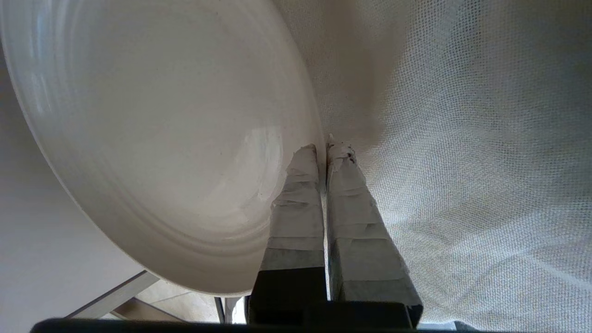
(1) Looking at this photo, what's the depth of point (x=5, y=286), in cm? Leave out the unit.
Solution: 19.7
